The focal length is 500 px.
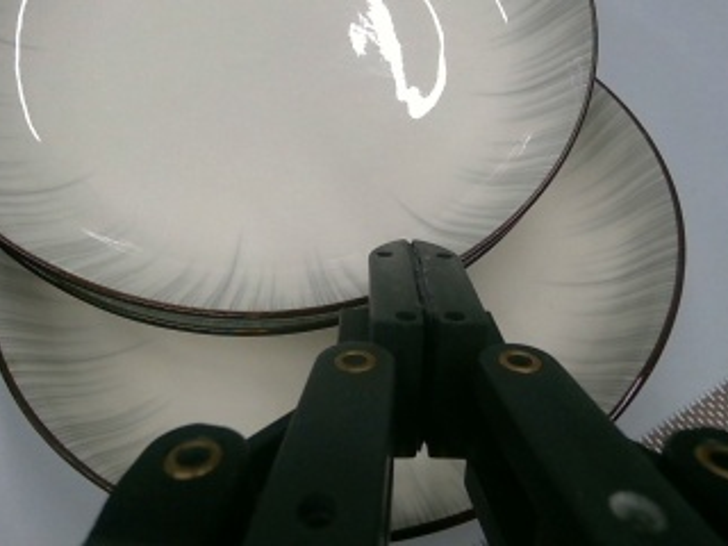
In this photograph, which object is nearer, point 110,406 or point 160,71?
point 110,406

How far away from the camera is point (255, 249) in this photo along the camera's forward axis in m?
0.16

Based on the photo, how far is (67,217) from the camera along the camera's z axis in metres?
0.15

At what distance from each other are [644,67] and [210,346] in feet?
0.70

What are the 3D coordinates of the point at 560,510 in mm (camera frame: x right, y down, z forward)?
(19, 23, 48)

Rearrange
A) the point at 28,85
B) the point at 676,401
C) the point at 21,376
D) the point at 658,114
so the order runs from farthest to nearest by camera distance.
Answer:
1. the point at 658,114
2. the point at 28,85
3. the point at 676,401
4. the point at 21,376

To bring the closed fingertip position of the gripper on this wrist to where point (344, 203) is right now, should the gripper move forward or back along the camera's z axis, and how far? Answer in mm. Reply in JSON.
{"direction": "forward", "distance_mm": 57}

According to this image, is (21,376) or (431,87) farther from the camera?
(431,87)

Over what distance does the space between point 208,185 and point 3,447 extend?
0.315 feet

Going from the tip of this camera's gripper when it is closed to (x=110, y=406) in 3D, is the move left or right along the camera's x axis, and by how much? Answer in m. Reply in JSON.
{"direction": "left", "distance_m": 0.069}

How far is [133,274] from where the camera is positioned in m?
0.14

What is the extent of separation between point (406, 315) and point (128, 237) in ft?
0.36

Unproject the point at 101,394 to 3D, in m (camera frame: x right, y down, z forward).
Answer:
(-0.061, 0.028, 0.115)

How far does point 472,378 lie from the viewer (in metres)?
0.07

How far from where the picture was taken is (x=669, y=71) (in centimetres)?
21.0

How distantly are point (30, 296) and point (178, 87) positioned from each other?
9.1 centimetres

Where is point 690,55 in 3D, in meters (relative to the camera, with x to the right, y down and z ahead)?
(0.145, -0.097, 0.217)

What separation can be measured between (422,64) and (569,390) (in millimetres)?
159

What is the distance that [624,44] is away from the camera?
222 millimetres

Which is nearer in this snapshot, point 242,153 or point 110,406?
point 110,406

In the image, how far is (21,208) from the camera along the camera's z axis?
0.455 ft

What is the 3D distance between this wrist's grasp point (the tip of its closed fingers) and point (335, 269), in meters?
0.04

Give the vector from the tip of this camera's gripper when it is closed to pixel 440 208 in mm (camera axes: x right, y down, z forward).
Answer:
(15, -28, 53)

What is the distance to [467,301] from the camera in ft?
0.27

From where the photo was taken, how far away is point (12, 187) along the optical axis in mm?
142

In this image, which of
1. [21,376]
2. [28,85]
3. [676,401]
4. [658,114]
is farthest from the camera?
[658,114]
